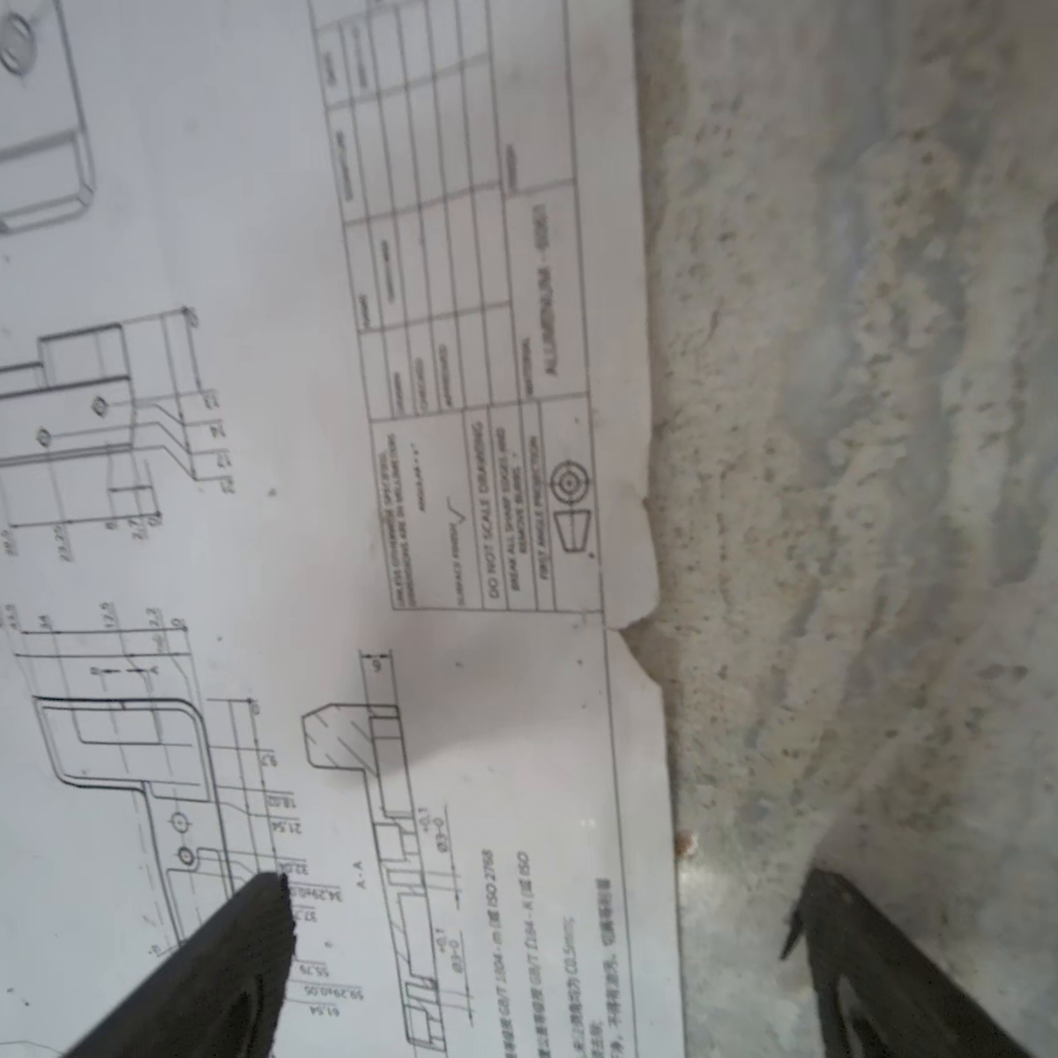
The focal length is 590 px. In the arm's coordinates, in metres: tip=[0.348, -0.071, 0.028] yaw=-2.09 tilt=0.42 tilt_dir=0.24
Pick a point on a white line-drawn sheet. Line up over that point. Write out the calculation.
White line-drawn sheet: at (187, 365)
Going straight down, the gripper lands at: (562, 842)
Offset right in the image ≈ -0.071 m
Offset up in the image ≈ 0.082 m
Image right, in the arm's axes = (cos(yaw), sin(yaw)) = (cos(-2.09), sin(-2.09)) = (-0.496, -0.868)
Image up, in the arm's axes = (-sin(yaw), cos(yaw)) = (0.868, -0.496)
Move = offset right × image right + offset up × image up = -0.071 × (-0.496, -0.868) + 0.082 × (0.868, -0.496) = (0.106, 0.021) m
Goal = tip + move = (0.348, -0.071) + (0.106, 0.021) = (0.454, -0.050) m
Length of the move = √(0.106² + 0.021²) = 0.108 m
Lined up before the move (within 0.02 m)? 0.108 ≥ 0.02, so no
